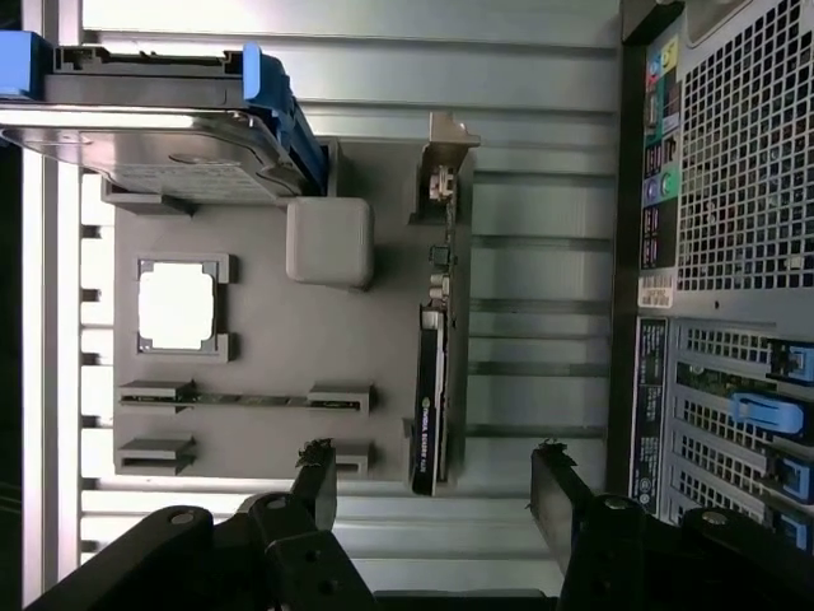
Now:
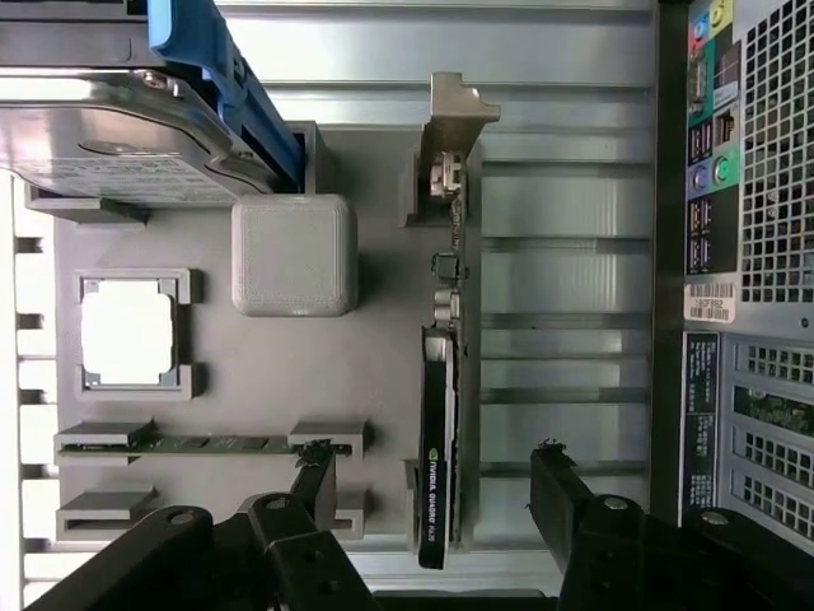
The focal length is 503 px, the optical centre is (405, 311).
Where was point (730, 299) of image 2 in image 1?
[670, 289]
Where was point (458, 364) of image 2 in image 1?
[447, 332]
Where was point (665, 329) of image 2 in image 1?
[622, 314]
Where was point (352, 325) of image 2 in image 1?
[362, 305]
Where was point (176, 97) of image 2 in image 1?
[250, 127]
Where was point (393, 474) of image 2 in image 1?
[393, 431]
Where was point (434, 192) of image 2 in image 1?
[432, 196]
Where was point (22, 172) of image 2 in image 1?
[113, 173]
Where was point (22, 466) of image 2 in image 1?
[81, 417]
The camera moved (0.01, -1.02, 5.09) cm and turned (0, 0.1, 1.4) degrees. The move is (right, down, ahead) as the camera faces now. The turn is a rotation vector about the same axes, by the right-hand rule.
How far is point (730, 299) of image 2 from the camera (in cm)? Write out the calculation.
In image 1: (670, 289)
Lens distortion: small
Without the rotation = (670, 289) rotated by (0, -0.1, -1.4) degrees = (668, 283)
Disparity in x = 668 − 730 = -62 px
Pixels from centre = 668 − 405 = 263 px
Depth = (focal length × move right − pixels from centre × move ahead) / disparity = (503 × 0.01 − 263 × 5.09) / (-62) = (5.03 − 1338.67) / (-62) = -1333.64 / (-62) = 21.5 cm
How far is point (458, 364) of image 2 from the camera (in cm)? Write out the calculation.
In image 1: (447, 332)
Lens distortion: small
Without the rotation = (447, 332) rotated by (0, -0.1, -1.4) degrees = (447, 331)
Disparity in y = 331 − 364 = -33 px
Pixels from centre = 331 − 311 = 20 px
Depth = (focal length × move down − pixels from centre × move ahead) / disparity = (503 × (-1.02) − 20 × 5.09) / (-33) = (-513.06 − 101.8) / (-33) = -614.86 / (-33) = 18.6 cm
